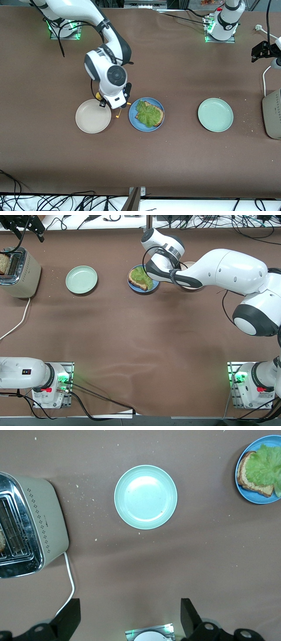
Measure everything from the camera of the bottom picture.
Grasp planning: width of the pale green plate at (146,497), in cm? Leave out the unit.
20.0
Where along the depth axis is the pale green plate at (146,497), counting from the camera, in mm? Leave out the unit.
550
